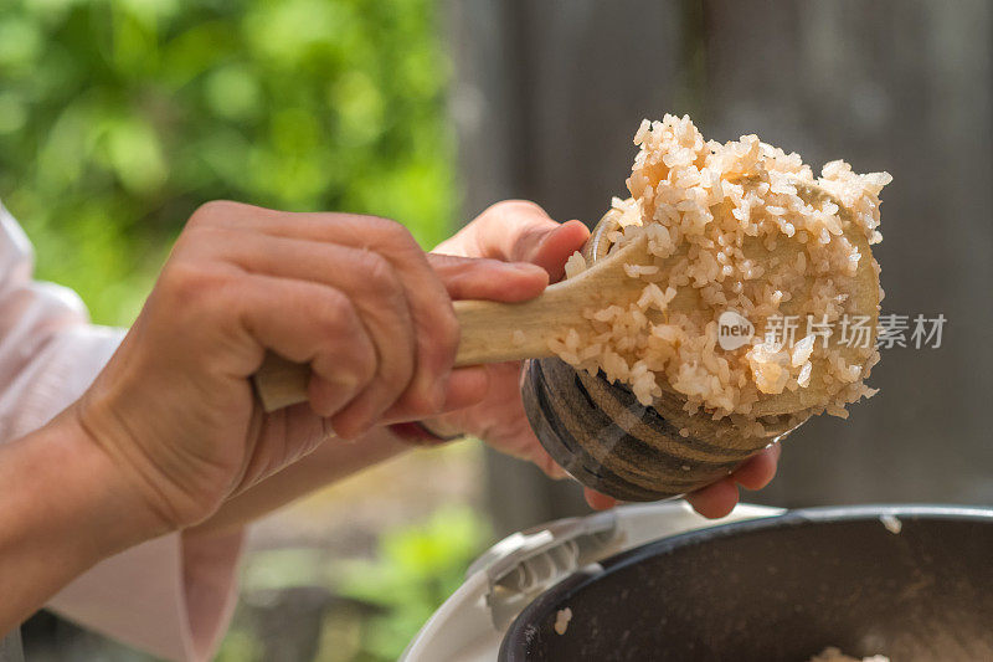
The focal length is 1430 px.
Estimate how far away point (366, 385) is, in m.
0.444
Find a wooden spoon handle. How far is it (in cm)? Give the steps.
Pixel: (472, 348)
Endpoints: (256, 388), (561, 321)
Size in pixels = √((561 − 256)² + (388 − 321)²) = 312 px
Actual size ≈ 10.0 cm
Distance from the camera = focal length × actual size ÷ size in pixels = 1430 × 10.0 ÷ 312 = 45.8 cm
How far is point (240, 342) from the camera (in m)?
0.423
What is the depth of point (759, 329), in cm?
47.5
